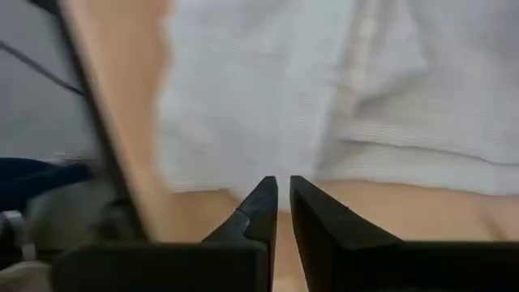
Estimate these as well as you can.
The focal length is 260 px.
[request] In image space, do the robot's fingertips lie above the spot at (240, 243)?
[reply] yes
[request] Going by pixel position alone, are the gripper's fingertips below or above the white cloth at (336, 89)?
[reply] below
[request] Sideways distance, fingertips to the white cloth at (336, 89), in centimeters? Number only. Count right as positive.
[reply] 4.5
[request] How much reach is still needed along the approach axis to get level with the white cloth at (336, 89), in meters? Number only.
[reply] 0.091
